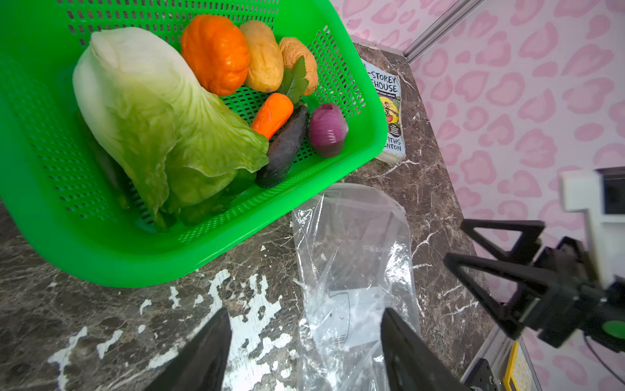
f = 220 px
The scene depth at the pumpkin near column 294, row 49 is 12.5 inches.
The scene depth at the carrot is 11.7 inches.
The scene depth at the food near column 215, row 53 is 9.3 inches.
The scene depth at the green basket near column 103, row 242 is 5.7 inches.
The scene depth at the cabbage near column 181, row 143 is 6.4 inches.
